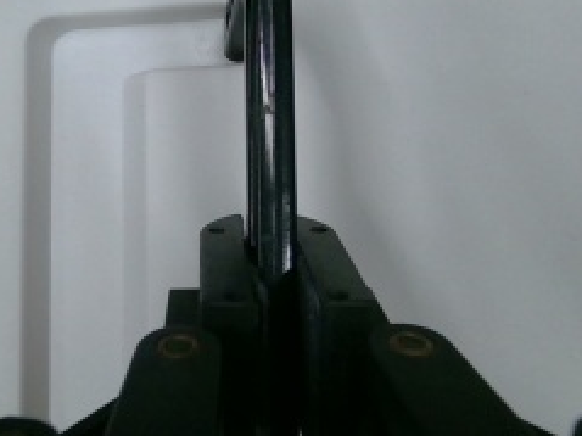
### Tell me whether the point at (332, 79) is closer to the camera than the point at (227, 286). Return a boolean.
False

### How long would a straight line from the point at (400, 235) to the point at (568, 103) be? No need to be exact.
roughly 5cm

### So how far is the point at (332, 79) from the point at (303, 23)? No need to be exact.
They're about 2cm apart.

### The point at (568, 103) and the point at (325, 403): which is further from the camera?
It's the point at (568, 103).

